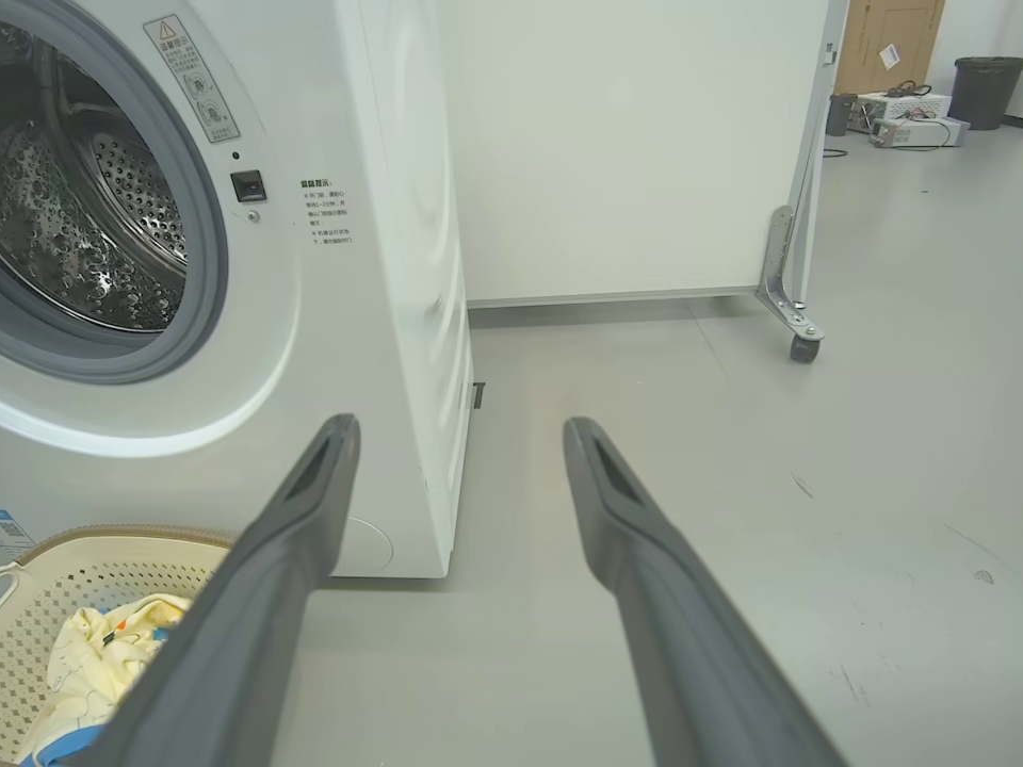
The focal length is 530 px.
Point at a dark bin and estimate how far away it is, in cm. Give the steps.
Pixel: (988, 72)
Edge pixels: (983, 129), (992, 56)
Span in pixels = √((992 - 983)² + (129 - 56)²) = 74 px
Actual span ≈ 29.6 cm
Distance = focal length · actual span / span in pixels = 530 · 29.6 / 74 = 212.0 cm
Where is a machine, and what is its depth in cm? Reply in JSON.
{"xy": [116, 198], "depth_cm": 71.8}
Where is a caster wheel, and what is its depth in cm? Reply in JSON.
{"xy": [804, 347], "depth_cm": 91.5}
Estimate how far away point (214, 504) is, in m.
0.56
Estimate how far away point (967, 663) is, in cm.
48.5
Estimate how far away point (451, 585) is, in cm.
63.8
